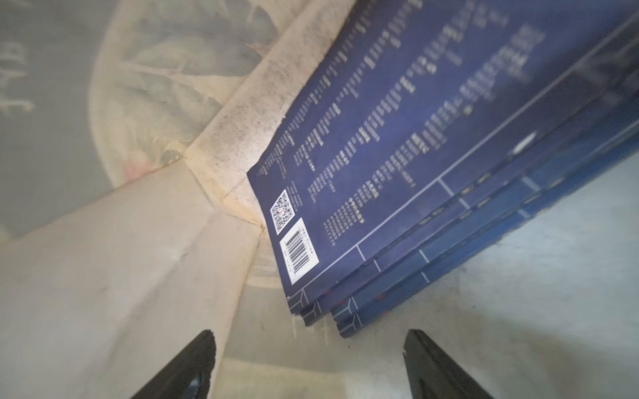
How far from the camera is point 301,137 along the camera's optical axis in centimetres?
16.6

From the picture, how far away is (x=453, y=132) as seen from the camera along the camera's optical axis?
96mm

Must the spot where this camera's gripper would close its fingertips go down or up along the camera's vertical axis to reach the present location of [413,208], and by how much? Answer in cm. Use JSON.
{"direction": "up", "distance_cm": 5.0}

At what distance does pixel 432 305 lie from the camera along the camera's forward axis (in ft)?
0.419

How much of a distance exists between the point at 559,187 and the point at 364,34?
11.9 cm

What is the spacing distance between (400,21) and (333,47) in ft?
0.151

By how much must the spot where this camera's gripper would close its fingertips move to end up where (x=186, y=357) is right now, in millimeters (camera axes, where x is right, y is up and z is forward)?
(-43, 4, -20)

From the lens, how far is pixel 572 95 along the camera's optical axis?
0.073m

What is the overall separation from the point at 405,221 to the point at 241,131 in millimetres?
153

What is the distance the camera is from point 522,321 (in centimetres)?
10.1

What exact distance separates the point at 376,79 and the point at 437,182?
2.53 inches

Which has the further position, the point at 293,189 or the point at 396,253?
the point at 293,189

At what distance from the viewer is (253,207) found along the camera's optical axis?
220 millimetres

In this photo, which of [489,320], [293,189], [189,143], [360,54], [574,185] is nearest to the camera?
[574,185]

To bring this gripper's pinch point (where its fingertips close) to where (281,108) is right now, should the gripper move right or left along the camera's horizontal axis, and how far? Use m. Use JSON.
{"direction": "left", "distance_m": 0.025}

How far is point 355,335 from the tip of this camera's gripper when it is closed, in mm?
72

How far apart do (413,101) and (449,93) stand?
0.050 ft

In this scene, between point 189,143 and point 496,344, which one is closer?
point 496,344

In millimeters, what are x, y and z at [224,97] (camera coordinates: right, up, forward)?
(-70, 82, 180)

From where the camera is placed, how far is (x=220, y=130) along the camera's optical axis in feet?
0.640

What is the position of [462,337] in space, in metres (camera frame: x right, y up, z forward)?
(0.077, -0.062, 0.114)

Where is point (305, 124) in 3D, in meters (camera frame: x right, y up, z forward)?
(-0.004, 0.057, 0.163)

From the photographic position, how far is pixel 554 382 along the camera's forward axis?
0.293 ft

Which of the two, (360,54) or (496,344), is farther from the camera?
(360,54)

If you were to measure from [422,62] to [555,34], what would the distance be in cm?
4.4

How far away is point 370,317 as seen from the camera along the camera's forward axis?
0.138 m

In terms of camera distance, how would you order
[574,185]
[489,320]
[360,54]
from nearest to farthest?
1. [574,185]
2. [489,320]
3. [360,54]
